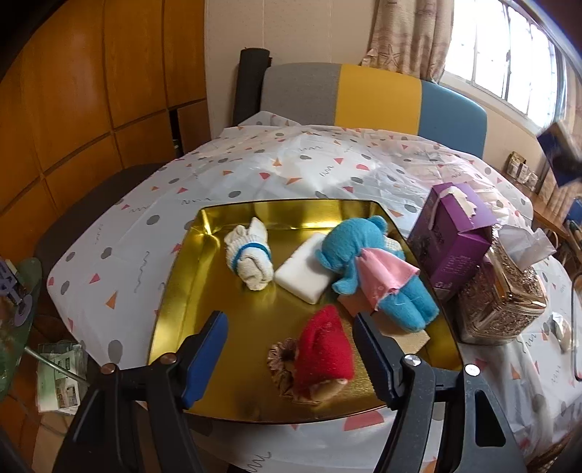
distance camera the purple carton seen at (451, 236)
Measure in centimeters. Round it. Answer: 19 cm
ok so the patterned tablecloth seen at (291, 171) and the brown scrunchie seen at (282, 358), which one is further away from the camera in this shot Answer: the patterned tablecloth
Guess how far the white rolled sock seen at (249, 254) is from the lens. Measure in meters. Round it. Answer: 0.24 m
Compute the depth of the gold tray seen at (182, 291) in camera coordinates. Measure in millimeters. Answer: 241 mm
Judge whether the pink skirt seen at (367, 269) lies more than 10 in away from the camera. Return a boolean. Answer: false
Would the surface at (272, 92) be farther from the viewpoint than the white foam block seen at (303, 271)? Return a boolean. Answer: true
